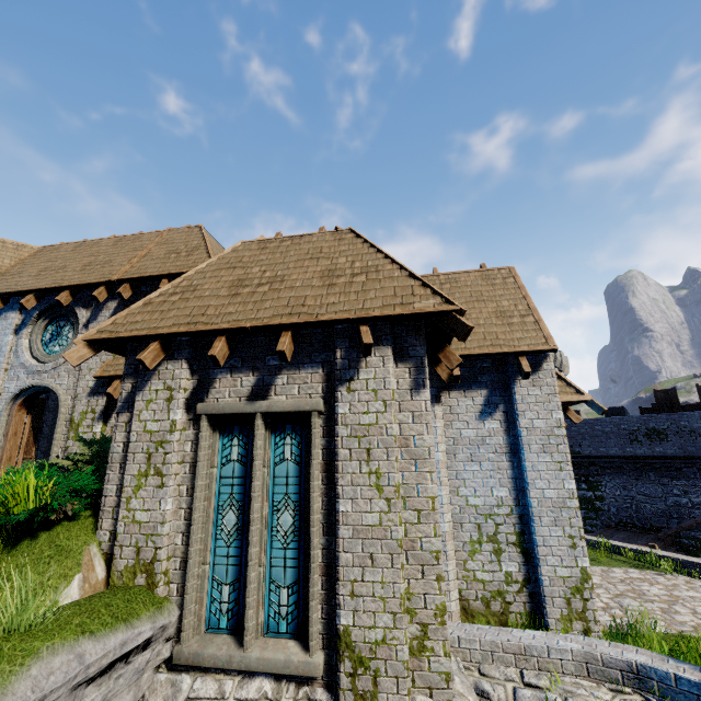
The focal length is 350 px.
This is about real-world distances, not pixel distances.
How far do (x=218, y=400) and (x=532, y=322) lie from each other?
758cm

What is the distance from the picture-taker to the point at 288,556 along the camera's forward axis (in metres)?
5.69

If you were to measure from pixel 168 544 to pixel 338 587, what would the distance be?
2.93 m

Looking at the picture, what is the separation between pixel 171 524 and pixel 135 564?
31.2 inches

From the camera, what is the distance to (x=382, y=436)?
5586mm

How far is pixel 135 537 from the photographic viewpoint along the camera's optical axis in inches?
231

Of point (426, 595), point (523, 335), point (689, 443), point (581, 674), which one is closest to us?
point (426, 595)

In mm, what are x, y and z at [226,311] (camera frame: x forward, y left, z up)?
(6695, 2375, 743)

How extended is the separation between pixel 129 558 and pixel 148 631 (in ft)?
4.30

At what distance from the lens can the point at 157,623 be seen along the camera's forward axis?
5094 millimetres

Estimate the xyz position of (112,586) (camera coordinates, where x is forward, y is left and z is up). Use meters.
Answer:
(5.71, 3.88, -3.85)

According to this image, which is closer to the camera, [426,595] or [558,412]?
[426,595]

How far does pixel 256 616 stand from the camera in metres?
5.49

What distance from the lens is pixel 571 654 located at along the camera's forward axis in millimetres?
5660

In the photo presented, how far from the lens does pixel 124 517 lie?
5.98m

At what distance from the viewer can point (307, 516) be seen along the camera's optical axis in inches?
226

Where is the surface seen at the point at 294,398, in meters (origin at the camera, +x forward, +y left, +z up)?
(6.23, 1.00, -0.85)

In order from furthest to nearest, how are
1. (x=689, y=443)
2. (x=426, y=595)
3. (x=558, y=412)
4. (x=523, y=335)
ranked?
(x=689, y=443)
(x=523, y=335)
(x=558, y=412)
(x=426, y=595)

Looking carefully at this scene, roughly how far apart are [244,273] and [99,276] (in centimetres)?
661

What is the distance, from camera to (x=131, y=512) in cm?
598

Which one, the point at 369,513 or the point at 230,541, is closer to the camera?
the point at 369,513

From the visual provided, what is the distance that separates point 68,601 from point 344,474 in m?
4.72

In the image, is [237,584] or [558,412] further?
[558,412]
